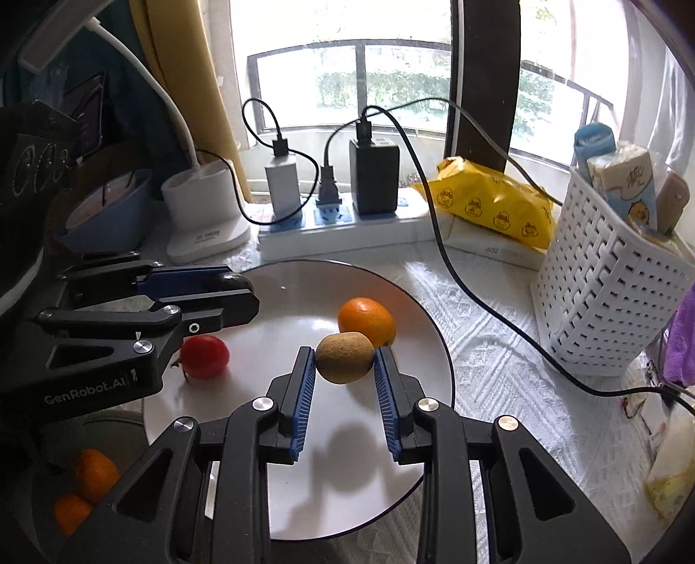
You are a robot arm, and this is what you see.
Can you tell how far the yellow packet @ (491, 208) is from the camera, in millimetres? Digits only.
201

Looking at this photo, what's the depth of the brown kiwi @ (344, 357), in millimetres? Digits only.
111

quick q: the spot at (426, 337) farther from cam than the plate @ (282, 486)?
Yes.

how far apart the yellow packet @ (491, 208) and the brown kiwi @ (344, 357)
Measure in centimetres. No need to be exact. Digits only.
18

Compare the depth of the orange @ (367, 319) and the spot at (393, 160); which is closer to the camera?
orange @ (367, 319)

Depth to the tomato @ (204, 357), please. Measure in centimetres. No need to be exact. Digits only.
14

